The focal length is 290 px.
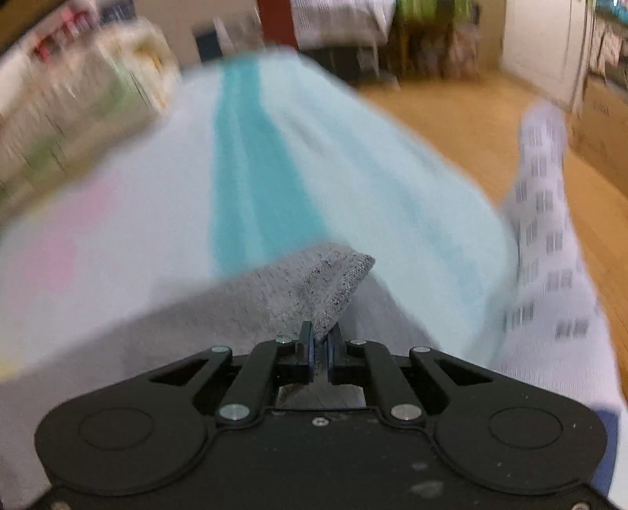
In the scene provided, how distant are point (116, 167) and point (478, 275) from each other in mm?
668

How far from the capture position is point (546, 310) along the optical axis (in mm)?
165

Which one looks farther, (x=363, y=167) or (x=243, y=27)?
(x=243, y=27)

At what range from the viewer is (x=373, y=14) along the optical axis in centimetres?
102.1

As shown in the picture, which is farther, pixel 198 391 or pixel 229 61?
pixel 229 61

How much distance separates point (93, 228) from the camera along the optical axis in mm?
367

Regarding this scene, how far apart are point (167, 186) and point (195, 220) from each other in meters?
0.12

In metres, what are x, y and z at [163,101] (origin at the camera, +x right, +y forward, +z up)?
(-0.422, 0.609, 0.429)

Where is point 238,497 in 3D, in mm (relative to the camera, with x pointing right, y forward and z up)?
(-13, 34, -38)

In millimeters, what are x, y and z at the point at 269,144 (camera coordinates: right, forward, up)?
(-80, 420, 181)

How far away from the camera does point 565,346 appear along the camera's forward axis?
13.4cm

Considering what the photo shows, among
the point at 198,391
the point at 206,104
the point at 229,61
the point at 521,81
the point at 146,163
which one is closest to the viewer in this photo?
the point at 198,391

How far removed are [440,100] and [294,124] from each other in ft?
4.21

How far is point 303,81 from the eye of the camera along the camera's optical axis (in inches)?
24.13

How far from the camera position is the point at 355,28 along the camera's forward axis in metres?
1.07

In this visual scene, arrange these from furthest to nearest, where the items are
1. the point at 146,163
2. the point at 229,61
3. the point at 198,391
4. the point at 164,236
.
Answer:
the point at 229,61 → the point at 146,163 → the point at 164,236 → the point at 198,391

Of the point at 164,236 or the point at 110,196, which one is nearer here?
the point at 164,236

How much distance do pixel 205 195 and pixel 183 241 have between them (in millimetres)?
82

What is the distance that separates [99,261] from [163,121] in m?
0.46

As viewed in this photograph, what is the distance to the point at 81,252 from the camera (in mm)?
336

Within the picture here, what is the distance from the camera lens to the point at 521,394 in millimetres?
54

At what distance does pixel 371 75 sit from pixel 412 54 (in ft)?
0.96

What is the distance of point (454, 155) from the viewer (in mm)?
994
